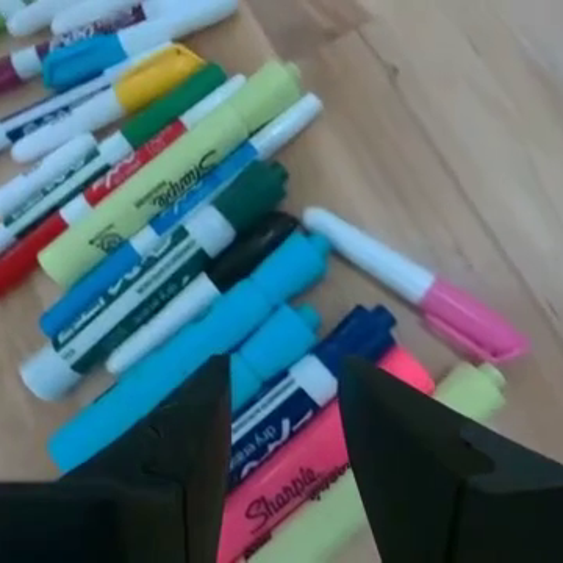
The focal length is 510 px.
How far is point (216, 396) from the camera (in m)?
0.083
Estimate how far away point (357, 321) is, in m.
0.173
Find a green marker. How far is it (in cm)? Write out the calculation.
Position in the image: (169, 174)
Edges: (50, 274), (297, 69)
Size in pixels = sqrt((297 - 50)^2 + (274 - 69)^2) = 321 px
True size: about 12.5 cm
Depth = focal length * true size / size in pixels = 510 * 12.5 / 321 = 19.9 cm
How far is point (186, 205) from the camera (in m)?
0.193
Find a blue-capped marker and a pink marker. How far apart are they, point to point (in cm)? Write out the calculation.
Blue-capped marker: pixel (277, 415), depth: about 16.9 cm
Pink marker: pixel (465, 322), depth: about 16.8 cm
Difference across the image: about 7.0 cm
Depth difference = 16.9 - 16.8 = 0.1 cm
Distance = sqrt(difference across the image^2 + depth difference^2) = sqrt(7.0^2 + 0.1^2) = 7.0 cm
